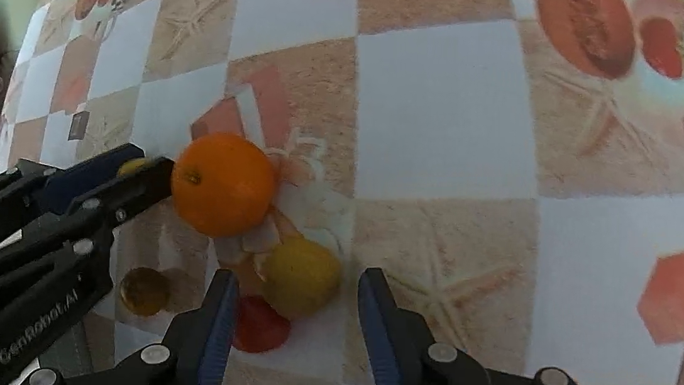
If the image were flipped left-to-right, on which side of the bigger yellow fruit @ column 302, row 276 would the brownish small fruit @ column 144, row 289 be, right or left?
right

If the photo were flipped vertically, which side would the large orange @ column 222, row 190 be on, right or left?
left

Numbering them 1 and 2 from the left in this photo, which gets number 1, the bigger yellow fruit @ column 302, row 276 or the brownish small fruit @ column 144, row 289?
the brownish small fruit

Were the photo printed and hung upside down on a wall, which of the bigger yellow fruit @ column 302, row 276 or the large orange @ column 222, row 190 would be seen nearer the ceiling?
the bigger yellow fruit

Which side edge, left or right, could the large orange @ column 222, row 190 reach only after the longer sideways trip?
right

